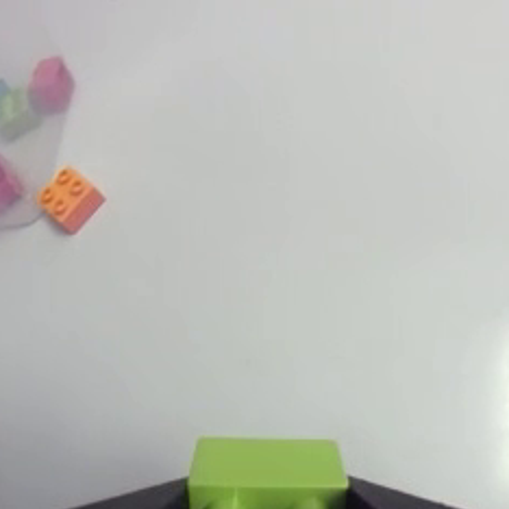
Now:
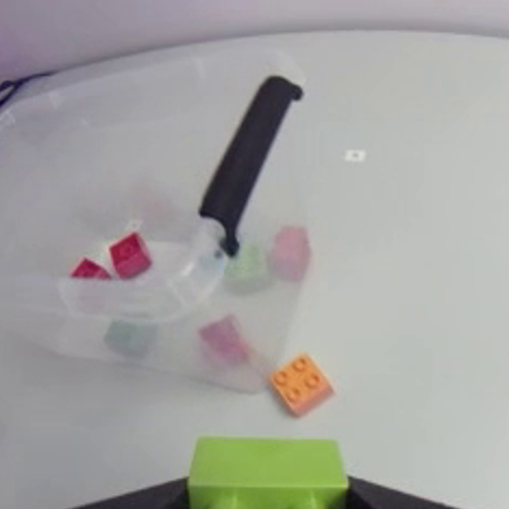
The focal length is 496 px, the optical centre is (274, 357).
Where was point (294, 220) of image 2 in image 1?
[48, 52]
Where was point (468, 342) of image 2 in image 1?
[241, 117]
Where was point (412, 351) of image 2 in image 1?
[181, 139]
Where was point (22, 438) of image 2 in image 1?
out of view
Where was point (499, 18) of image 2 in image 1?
out of view
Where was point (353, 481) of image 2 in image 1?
on the gripper
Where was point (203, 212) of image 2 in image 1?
out of view
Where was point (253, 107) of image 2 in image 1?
out of view
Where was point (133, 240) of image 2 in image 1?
out of view
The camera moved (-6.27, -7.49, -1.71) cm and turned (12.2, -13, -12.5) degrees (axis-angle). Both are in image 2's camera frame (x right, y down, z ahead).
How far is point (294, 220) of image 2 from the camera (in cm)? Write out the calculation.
In image 1: (48, 52)
Lens distortion: too large to triangulate
Depth by eye ≈ 35.6 cm
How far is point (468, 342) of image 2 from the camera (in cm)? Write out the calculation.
In image 1: (241, 117)
Lens distortion: too large to triangulate
Depth by eye ≈ 33.5 cm
